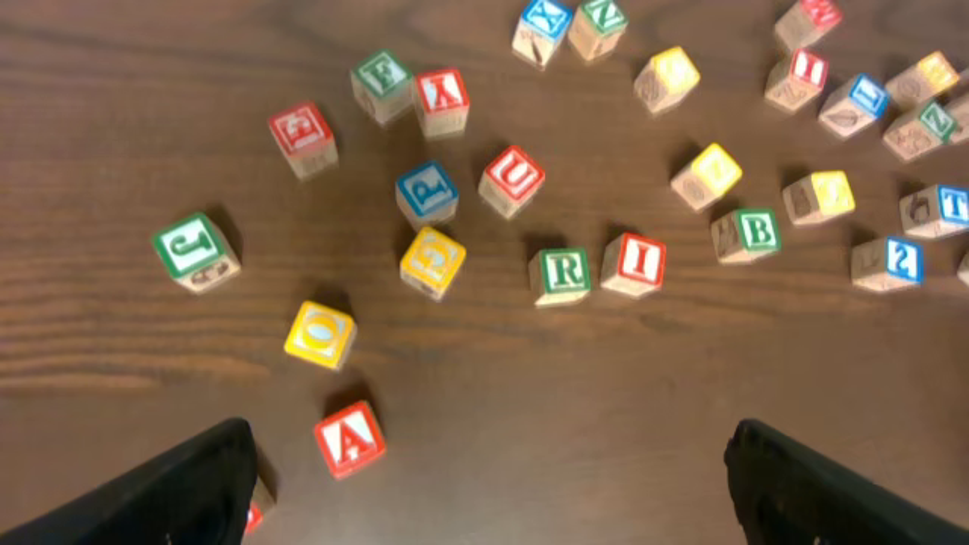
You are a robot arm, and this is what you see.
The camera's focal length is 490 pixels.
<question>Tell me whether the cube seen at (432, 262) sits left of the fingers. Write 1 for yes and 0 for no.</question>
<answer>1</answer>
<question>Tell me whether the yellow block seen at (715, 167) sits left of the fingers. Write 1 for yes and 0 for no.</question>
<answer>0</answer>
<question>Please report the distance between the lens and the cube seen at (432, 262).</question>
<answer>29.1 centimetres.</answer>
